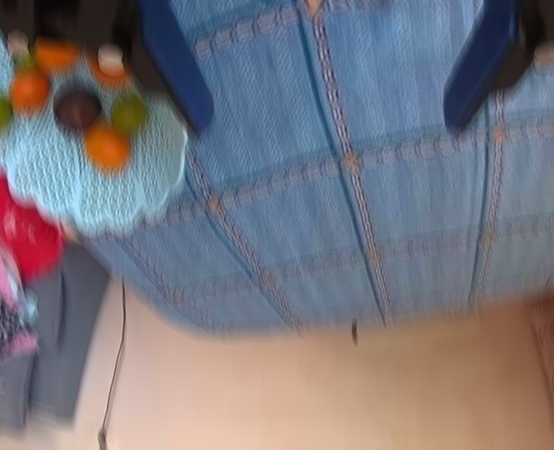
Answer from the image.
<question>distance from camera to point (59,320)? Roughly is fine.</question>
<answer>approx. 1203 millimeters</answer>
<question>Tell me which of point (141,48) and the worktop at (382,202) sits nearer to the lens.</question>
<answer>point (141,48)</answer>
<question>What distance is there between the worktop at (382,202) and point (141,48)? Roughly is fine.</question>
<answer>approx. 267 millimeters</answer>
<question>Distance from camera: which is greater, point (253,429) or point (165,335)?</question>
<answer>point (165,335)</answer>
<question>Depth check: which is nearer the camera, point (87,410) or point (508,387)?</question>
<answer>point (508,387)</answer>
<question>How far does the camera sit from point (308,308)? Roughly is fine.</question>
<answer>approx. 459 millimeters</answer>
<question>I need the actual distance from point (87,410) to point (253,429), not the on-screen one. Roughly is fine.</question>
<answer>approx. 727 millimeters</answer>
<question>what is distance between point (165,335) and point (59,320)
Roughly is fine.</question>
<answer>approx. 460 millimeters</answer>
